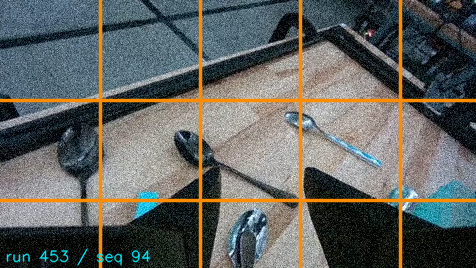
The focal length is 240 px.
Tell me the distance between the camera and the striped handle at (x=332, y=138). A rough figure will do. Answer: roughly 40 centimeters
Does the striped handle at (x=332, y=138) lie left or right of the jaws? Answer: right
